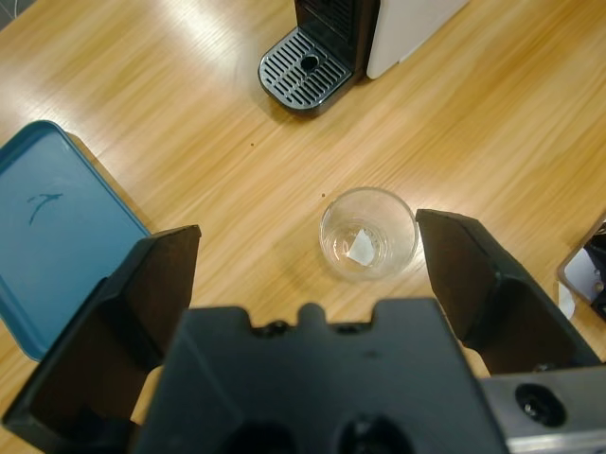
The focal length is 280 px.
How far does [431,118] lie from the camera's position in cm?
31.0

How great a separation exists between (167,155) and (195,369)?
0.326 metres

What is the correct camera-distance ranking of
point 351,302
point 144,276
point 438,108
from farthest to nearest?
point 438,108 → point 351,302 → point 144,276

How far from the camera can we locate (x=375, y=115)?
0.313 metres

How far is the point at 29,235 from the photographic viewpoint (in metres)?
0.305

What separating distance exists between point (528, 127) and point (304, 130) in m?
0.246

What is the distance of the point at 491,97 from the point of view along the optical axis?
31.1cm

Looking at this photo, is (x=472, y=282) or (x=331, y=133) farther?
(x=331, y=133)

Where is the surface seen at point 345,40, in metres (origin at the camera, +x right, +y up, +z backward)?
(0.034, 0.195, -0.265)

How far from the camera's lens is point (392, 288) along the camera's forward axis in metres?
0.285

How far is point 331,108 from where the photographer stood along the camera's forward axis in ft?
1.037

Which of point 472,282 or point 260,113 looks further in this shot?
point 260,113

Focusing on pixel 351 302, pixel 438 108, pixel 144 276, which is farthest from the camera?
pixel 438 108

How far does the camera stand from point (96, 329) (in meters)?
0.068

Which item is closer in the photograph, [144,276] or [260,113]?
[144,276]

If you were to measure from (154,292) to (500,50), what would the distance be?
1.409 ft

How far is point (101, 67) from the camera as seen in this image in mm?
335

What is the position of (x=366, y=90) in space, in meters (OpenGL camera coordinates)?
(0.065, 0.176, -0.318)

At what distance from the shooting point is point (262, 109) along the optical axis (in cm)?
31.9

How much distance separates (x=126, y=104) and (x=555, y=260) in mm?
498

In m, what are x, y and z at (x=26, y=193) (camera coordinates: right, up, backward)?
(-0.321, 0.059, -0.312)

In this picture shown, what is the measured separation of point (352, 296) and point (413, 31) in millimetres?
280

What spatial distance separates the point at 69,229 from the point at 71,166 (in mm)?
73
